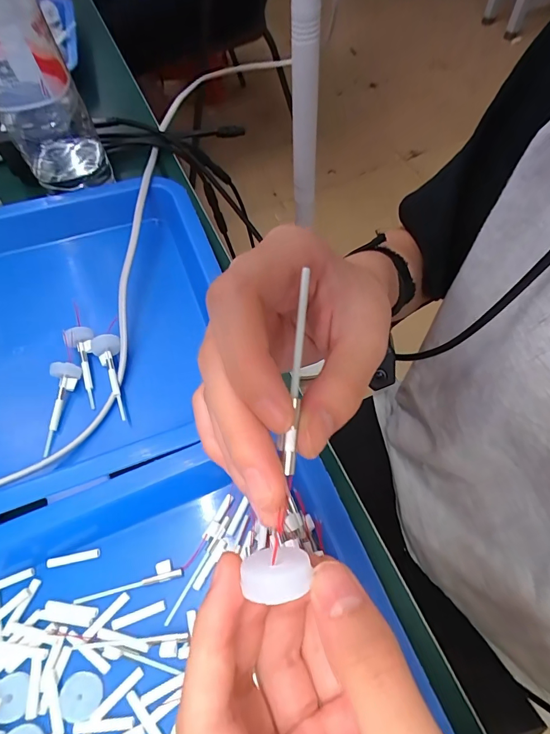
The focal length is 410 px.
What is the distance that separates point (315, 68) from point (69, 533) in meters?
0.696

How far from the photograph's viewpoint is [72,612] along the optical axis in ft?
0.765

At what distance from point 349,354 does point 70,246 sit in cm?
33.6

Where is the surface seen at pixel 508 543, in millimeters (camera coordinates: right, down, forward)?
(181, 137, 316)

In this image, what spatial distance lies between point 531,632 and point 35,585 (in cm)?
36.2

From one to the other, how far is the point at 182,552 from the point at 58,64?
0.350m

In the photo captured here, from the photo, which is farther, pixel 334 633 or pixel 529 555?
pixel 529 555

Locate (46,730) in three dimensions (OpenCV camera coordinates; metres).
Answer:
(-0.118, 0.188, 0.208)

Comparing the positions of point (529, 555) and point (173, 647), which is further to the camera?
point (529, 555)

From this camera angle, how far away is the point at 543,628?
1.005 feet

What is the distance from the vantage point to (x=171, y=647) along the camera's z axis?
0.216 m

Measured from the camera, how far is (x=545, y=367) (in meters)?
0.230

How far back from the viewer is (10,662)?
222 mm

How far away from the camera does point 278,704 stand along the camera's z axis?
0.133m

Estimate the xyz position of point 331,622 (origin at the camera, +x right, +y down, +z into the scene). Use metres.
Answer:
(0.015, 0.066, 0.105)

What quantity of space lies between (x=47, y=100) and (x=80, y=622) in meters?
0.349

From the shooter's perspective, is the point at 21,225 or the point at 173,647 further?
the point at 21,225

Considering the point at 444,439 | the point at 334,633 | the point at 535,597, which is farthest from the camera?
the point at 444,439

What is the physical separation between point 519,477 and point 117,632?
28.0 cm

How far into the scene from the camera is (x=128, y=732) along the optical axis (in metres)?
0.206

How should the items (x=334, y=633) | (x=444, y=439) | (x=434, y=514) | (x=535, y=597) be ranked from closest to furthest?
(x=334, y=633), (x=535, y=597), (x=444, y=439), (x=434, y=514)

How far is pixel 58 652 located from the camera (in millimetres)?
223

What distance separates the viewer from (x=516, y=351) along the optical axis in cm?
25.1
